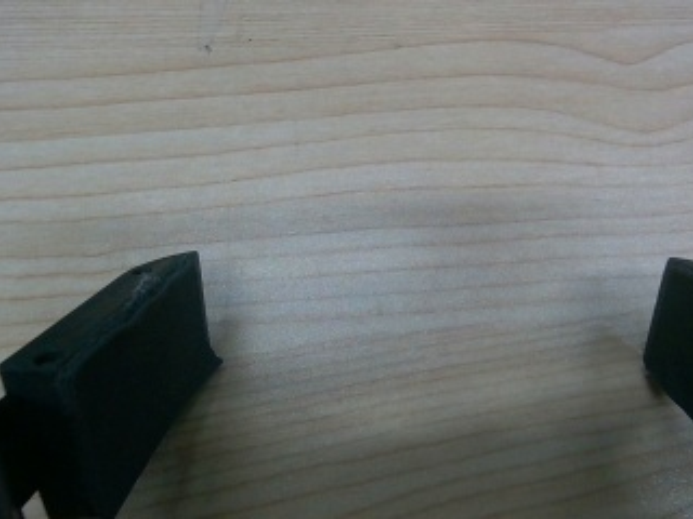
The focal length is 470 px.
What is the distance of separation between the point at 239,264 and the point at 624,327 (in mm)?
86

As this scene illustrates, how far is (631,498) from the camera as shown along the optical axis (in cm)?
8.3

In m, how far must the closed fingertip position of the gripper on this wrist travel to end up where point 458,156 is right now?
0.04

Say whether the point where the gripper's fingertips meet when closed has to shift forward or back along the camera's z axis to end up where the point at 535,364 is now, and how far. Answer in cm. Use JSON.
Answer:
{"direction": "back", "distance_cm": 1.7}

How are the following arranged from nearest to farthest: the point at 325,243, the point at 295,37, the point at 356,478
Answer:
the point at 356,478 → the point at 325,243 → the point at 295,37

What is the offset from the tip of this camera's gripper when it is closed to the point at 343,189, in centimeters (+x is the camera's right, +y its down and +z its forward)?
(-1.9, -2.5, 0.4)

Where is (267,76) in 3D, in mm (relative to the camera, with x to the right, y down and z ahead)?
(-22, -51, 133)

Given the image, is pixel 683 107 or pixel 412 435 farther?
pixel 683 107

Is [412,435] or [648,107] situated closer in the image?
[412,435]

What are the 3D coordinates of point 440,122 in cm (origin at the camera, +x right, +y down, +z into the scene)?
(2.5, -3.6, 12.3)

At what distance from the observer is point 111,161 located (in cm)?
12.4

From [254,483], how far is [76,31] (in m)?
0.14

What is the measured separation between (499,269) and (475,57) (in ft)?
0.22

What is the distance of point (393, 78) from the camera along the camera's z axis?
0.13 metres

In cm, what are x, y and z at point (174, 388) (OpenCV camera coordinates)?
(-2.8, 2.1, 7.9)

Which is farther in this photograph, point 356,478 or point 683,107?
point 683,107

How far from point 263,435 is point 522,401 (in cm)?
5.2

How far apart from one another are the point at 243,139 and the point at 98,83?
47 millimetres

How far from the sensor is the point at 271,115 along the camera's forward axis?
12.7cm

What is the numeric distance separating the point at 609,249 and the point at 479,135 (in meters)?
0.04

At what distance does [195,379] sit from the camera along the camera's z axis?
0.286ft

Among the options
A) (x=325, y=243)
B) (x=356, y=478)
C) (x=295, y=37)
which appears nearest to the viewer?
(x=356, y=478)

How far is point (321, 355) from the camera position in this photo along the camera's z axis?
0.325 ft

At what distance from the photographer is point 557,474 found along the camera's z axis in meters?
0.09

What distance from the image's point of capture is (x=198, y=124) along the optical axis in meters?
0.13

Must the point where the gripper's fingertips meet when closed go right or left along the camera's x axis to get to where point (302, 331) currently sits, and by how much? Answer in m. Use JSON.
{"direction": "left", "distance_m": 0.028}

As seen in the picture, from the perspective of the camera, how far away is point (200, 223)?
114 millimetres
